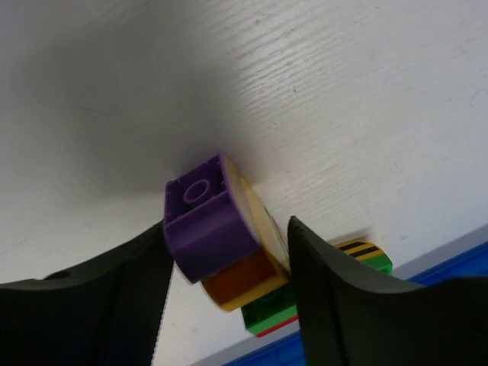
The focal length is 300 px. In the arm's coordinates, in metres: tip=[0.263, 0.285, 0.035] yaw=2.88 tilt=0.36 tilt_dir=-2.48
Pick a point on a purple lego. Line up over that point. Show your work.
Purple lego: pixel (210, 230)
Where the gripper would land: (231, 220)
Error right in the picture ≈ -0.013 m
Error up in the picture ≈ 0.026 m, after correcting for the viewing angle (in raw pixels, the point is below the landing spot)
Picture right, in the arm's axes = (cos(yaw), sin(yaw)) = (cos(2.88), sin(2.88)) = (-0.966, 0.259)
Picture up, in the arm's axes = (-sin(yaw), cos(yaw)) = (-0.259, -0.966)
Move = error right × picture right + error up × picture up = -0.013 × (-0.966, 0.259) + 0.026 × (-0.259, -0.966) = (0.006, -0.028) m
Target = tip + move = (0.263, 0.285) + (0.006, -0.028) = (0.269, 0.257) m
Length of the move = √(0.006² + (-0.028)²) = 0.029 m
Already lined up (within 0.02 m)? 0.029 ≥ 0.02, so no
